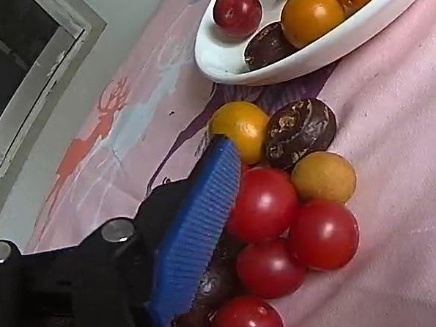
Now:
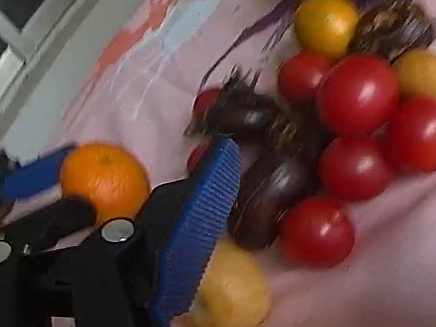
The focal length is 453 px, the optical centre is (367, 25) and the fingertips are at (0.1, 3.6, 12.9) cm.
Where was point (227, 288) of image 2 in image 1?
out of view
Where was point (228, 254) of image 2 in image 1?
out of view
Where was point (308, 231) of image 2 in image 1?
[240, 326]
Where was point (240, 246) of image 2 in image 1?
out of view
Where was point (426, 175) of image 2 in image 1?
[334, 271]
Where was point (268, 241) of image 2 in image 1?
out of view
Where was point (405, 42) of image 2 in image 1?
[307, 143]
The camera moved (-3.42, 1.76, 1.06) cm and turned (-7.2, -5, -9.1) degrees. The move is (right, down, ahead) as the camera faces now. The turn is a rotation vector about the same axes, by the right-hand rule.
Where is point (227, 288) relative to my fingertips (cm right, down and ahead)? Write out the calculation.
Same point in image 1: out of view, so can't triangulate
Estimated depth ≈ 14.5 cm
Right of the camera ≈ -5.3 cm
Down from the camera ≈ 10.0 cm
Offset = (right, down, depth) − fingertips = (-5.3, 10.0, 14.5) − (0.1, 3.6, 12.9) = (-5.4, 6.4, 1.6) cm
If I closed now, would that point be between the fingertips? no
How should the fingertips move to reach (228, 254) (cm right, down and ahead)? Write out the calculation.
Same point in image 1: out of view, so can't triangulate
Estimated depth ≈ 15.4 cm
Right of the camera ≈ -5.4 cm
Down from the camera ≈ 8.9 cm
Offset = (right, down, depth) − fingertips = (-5.4, 8.9, 15.4) − (0.1, 3.6, 12.9) = (-5.5, 5.3, 2.5) cm
If I closed now, would that point be between the fingertips? no
